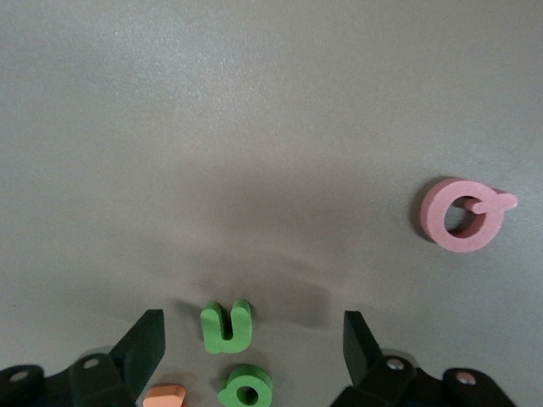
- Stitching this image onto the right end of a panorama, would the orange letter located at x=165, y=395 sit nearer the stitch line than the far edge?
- Yes
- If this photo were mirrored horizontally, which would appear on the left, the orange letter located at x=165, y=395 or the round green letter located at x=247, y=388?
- The round green letter
